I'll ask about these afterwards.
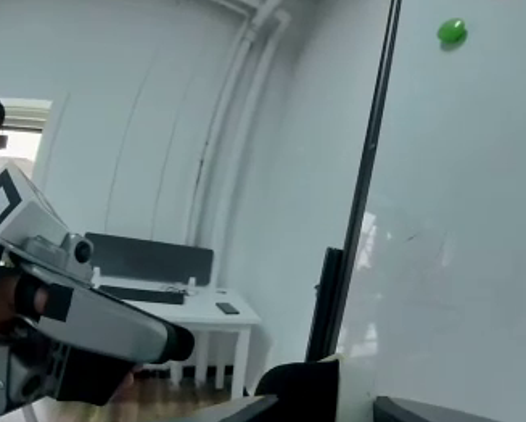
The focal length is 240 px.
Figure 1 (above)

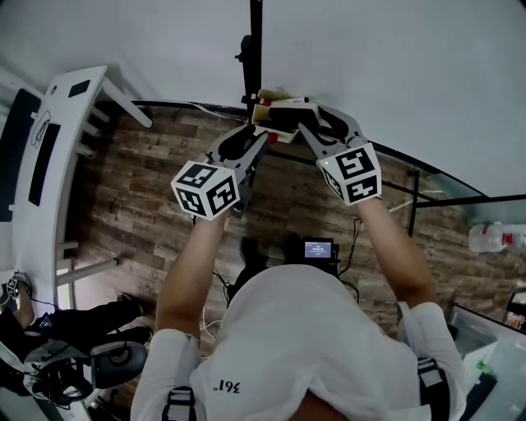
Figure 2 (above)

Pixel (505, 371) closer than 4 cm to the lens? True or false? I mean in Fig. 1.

false

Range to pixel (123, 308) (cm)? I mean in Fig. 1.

13.0 cm from the camera.

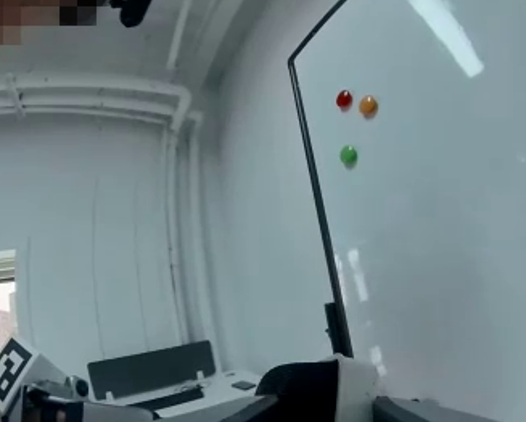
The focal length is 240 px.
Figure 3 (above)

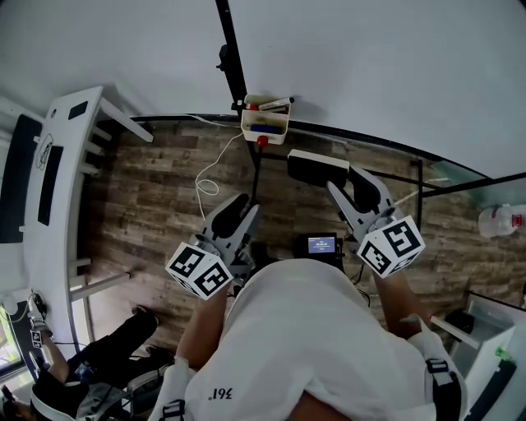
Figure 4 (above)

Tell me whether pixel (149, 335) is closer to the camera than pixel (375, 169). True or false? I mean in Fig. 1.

true

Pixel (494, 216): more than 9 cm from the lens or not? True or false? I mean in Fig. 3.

true

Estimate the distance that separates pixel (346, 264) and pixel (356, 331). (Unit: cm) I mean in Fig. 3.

Around 10.9 cm, point to point.

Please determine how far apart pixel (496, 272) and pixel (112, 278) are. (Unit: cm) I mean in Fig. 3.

190.9 cm

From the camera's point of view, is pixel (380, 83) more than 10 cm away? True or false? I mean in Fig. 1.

true

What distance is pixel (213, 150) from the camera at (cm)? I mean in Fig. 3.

Estimated at 223.7 cm.

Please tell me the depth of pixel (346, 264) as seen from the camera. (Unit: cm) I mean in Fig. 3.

About 36.2 cm from the camera.

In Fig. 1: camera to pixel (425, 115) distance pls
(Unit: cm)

It's 18.5 cm away.

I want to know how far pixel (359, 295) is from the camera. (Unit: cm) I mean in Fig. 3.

33.0 cm.

